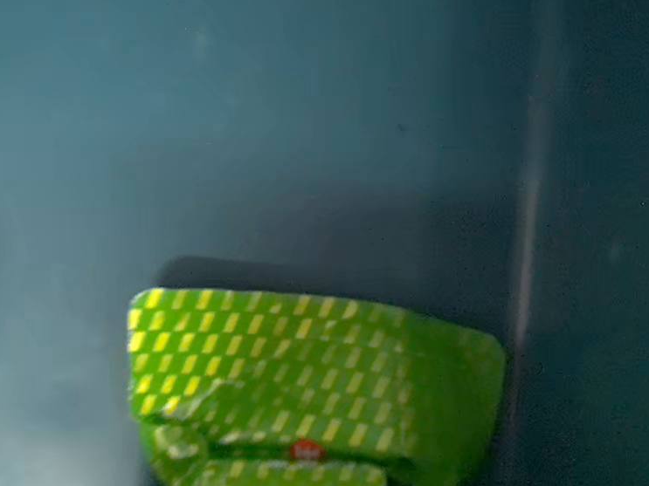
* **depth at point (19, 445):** 4.2 in
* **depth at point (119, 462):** 4.3 in
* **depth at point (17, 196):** 4.3 in
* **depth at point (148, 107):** 4.4 in
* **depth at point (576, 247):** 4.2 in
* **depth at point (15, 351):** 4.2 in
